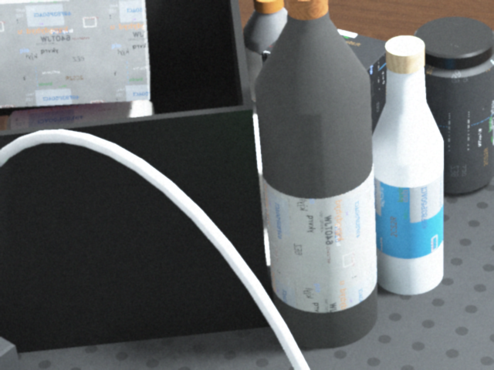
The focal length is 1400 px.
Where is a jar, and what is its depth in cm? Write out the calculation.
Position in the image: (461, 98)
Edge pixels: (450, 17), (481, 187)
Apparent size = sqrt((481 - 450)^2 + (187 - 17)^2) = 173 px
Actual size ≈ 16.3 cm
Distance = focal length * actual size / apparent size = 1400 * 16.3 / 173 = 131.9 cm
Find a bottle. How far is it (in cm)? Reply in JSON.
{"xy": [407, 177], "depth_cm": 113.9}
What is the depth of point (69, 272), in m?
1.144
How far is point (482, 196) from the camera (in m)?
1.318
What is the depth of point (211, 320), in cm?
118.4
